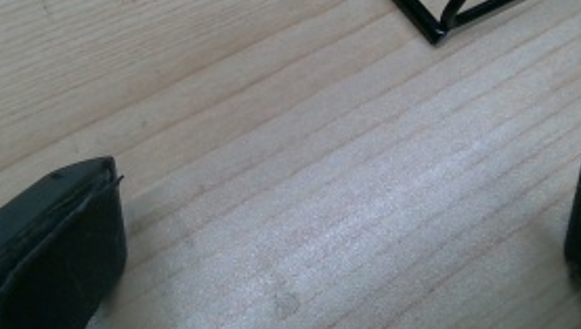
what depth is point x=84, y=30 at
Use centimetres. 12.6
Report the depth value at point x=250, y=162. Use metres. 0.109
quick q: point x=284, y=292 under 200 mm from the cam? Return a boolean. True
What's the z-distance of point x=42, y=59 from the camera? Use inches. 4.8
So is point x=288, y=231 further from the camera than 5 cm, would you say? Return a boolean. True
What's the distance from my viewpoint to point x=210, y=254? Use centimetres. 10.1
